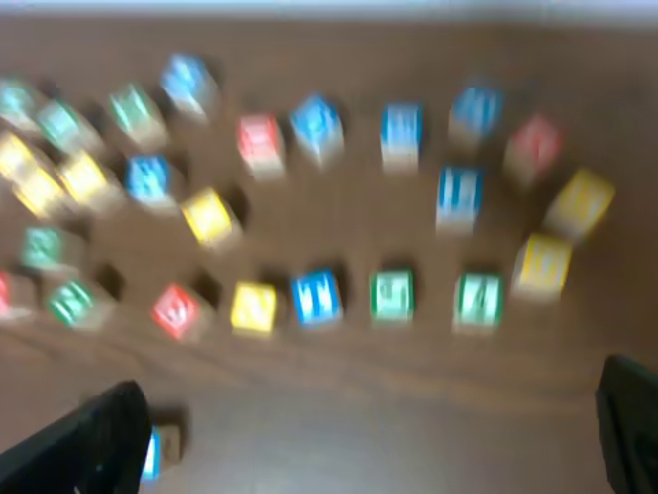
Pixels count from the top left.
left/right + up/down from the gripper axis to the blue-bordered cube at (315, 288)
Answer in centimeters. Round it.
Left 3 cm, down 9 cm
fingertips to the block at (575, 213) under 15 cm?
No
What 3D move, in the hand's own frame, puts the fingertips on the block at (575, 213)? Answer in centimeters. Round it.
Right 16 cm, down 4 cm, forward 23 cm
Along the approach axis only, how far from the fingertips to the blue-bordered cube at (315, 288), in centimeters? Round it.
Around 21 cm
